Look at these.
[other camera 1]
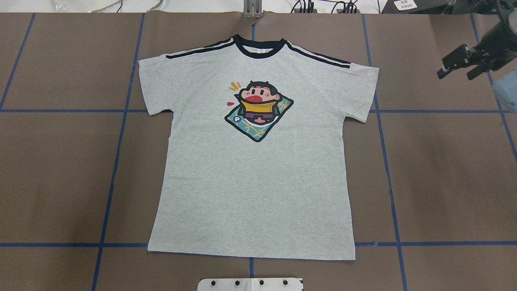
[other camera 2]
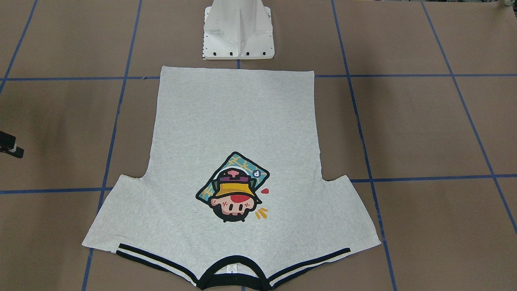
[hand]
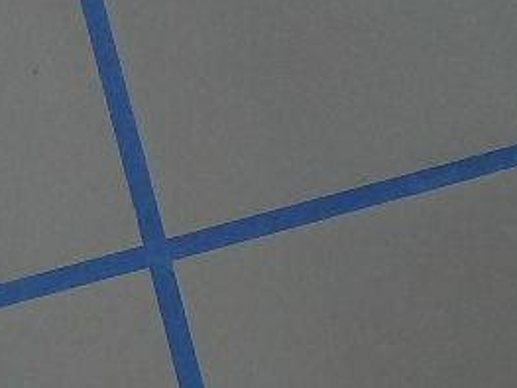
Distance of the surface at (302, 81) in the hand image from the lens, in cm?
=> Its depth is about 42.1 cm.
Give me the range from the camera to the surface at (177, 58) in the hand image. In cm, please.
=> Depth: 42.4 cm.
